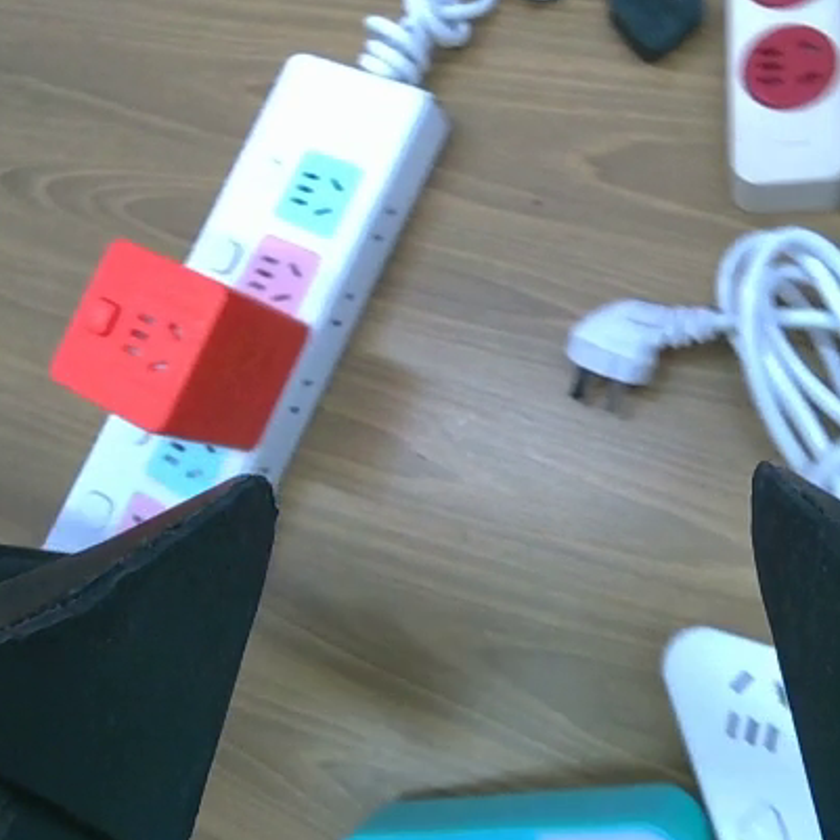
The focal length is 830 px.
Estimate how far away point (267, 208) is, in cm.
36.5
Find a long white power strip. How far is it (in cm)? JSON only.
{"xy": [346, 141], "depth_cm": 36.3}
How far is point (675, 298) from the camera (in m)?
0.345
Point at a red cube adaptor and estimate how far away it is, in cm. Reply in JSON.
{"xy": [168, 350], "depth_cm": 29.3}
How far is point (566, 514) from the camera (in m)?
0.337
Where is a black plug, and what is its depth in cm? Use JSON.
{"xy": [656, 5], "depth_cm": 35.2}
